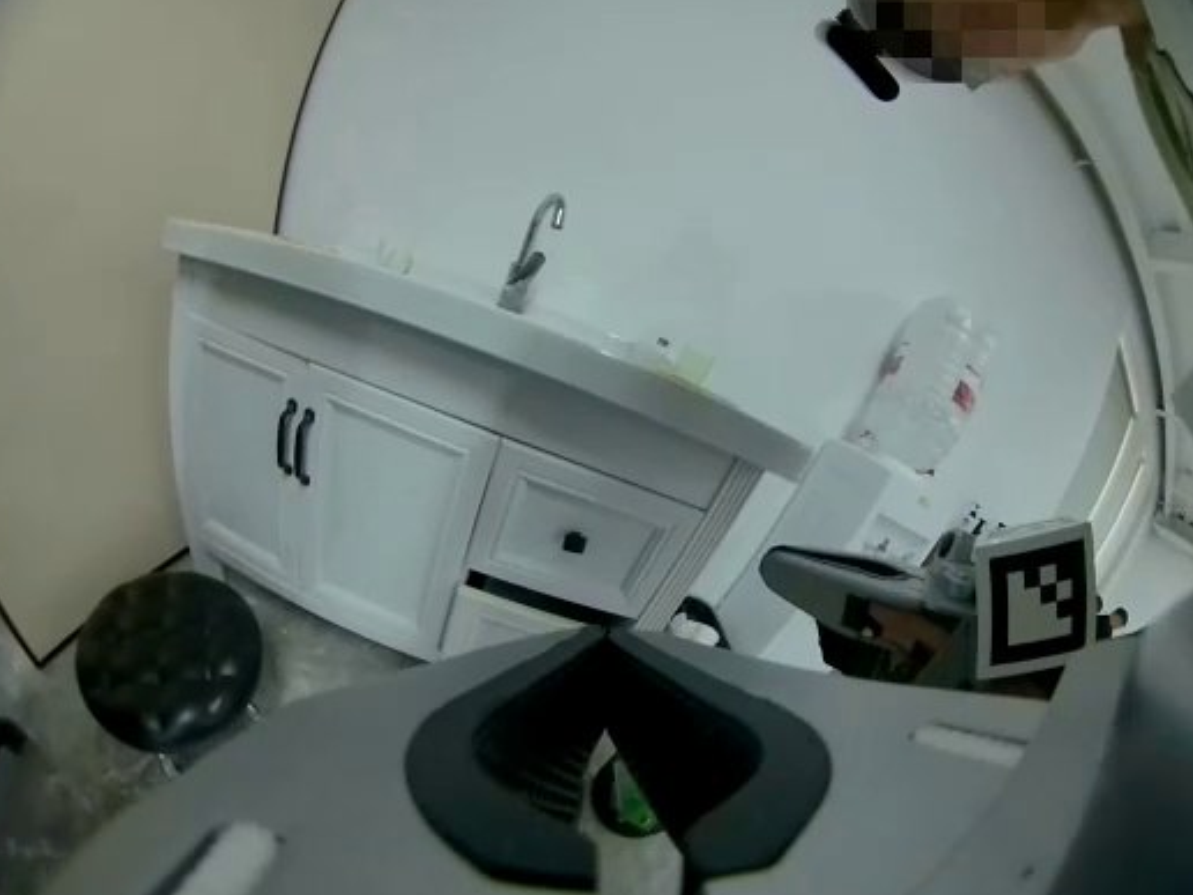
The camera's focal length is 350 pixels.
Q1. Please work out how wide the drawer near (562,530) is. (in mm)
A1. 280 millimeters, roughly.

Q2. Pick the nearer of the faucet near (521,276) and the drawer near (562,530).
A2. The drawer.

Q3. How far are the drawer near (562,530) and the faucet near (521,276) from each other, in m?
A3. I get 0.516 meters.

